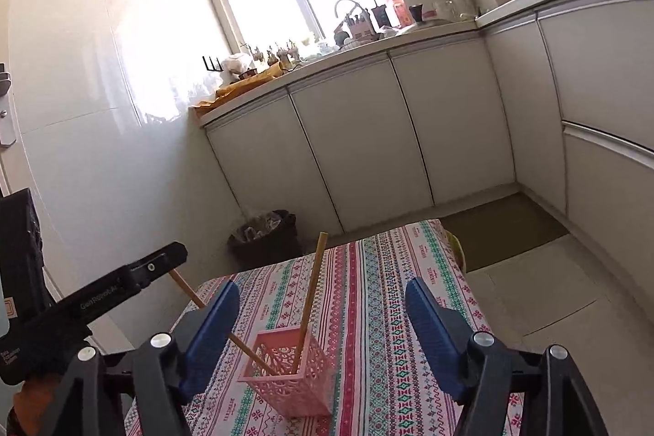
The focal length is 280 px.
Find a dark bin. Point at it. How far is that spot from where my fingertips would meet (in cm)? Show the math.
Where the fingertips would meet: at (326, 289), depth ≈ 12.9 cm
Dark bin: at (279, 246), depth ≈ 97.5 cm
Forward = object depth - fingertip depth = 97.5 - 12.9 = 84.6 cm
Right of the fingertips ≈ -15.7 cm
Down from the fingertips ≈ 8.4 cm
Total distance = √(forward² + right² + down²) = √(84.6² + (-15.7)² + 8.4²) = 86.5 cm
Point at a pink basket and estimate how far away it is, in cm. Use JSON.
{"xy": [307, 392], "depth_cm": 24.8}
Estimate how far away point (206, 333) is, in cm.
7.9
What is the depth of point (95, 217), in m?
0.51
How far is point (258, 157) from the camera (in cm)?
109.5
